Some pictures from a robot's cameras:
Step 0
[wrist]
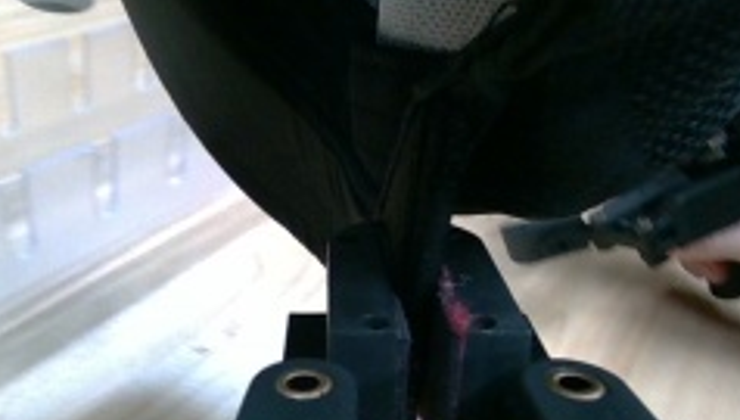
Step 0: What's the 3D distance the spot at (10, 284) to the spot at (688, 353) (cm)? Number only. 33.7
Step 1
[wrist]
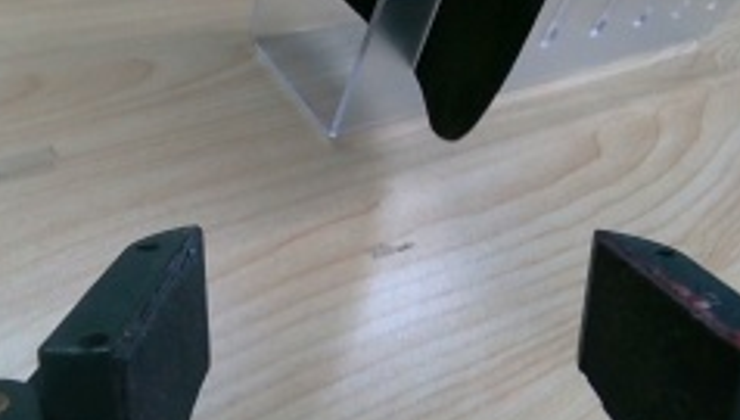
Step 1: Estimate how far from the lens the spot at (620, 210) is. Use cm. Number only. 30.1
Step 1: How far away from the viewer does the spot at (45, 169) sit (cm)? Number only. 21.7
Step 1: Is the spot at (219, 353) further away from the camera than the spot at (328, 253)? No.
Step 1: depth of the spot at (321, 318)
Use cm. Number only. 21.5
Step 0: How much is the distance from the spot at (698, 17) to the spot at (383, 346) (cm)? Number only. 4.8
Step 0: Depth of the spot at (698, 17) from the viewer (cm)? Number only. 7.1
